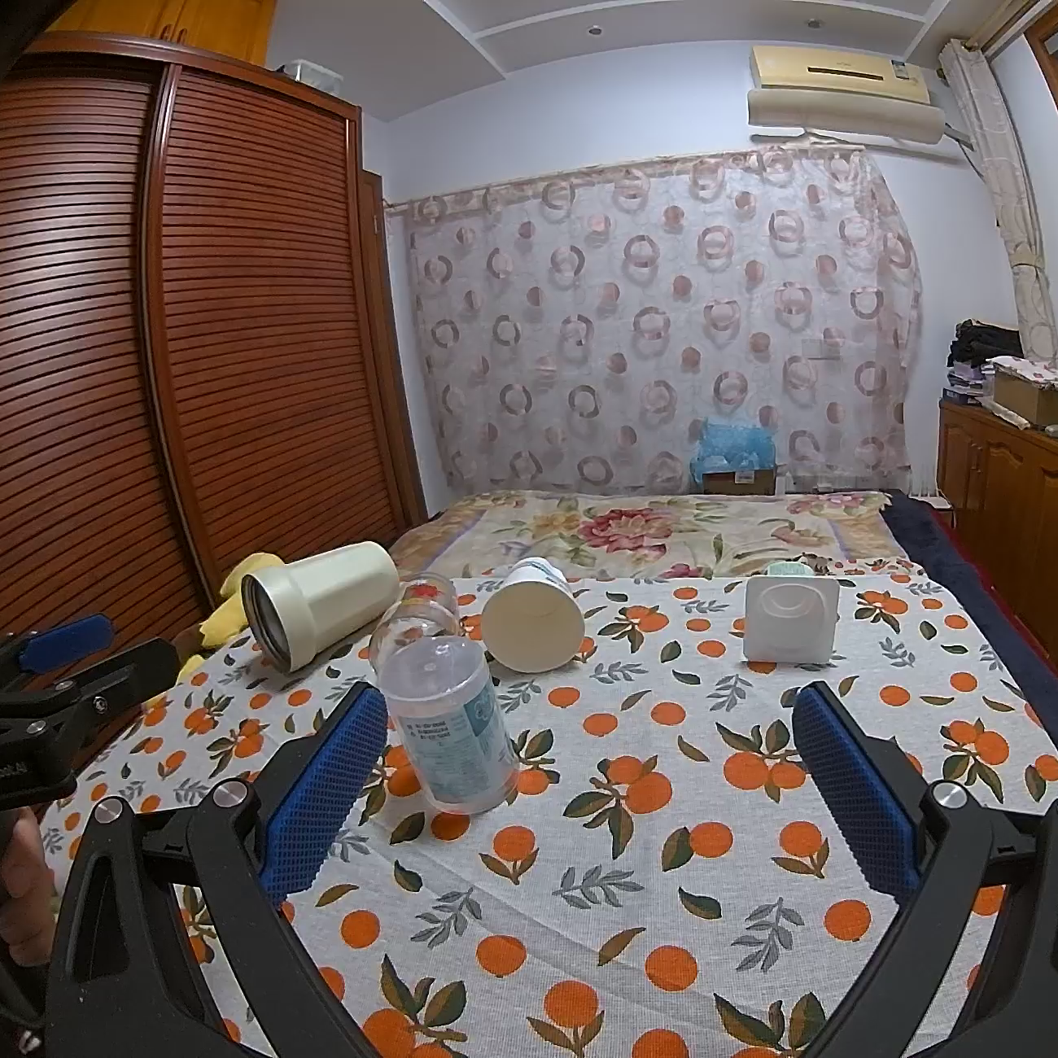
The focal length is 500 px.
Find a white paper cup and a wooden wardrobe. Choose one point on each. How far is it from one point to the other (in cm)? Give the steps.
White paper cup: pixel (531, 622), depth ~ 33.6 cm
Wooden wardrobe: pixel (174, 383), depth ~ 67.1 cm
Offset in the image plane ~ 83.7 cm
Depth offset = 67.1 - 33.6 = 33.5 cm
Total distance = sqrt(offset in the image plane**2 + depth offset**2) = sqrt(83.7**2 + 33.5**2) = 90.2 cm
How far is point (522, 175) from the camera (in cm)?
180.7
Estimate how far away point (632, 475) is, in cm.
225.0
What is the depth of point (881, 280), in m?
1.619
